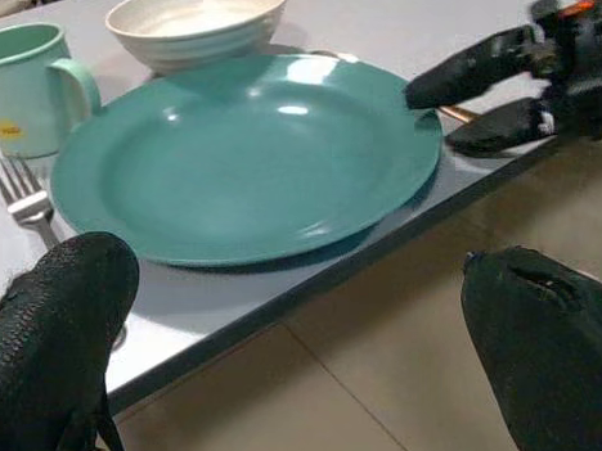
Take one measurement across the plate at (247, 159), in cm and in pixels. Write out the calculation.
Real span ≈ 23.1 cm
Edges: (55, 201), (438, 119)
Apparent span = √((438 - 55)² + (201 - 119)²) = 392 px
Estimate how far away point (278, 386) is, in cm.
90.6
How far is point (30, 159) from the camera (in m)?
0.384
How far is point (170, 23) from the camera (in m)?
0.468
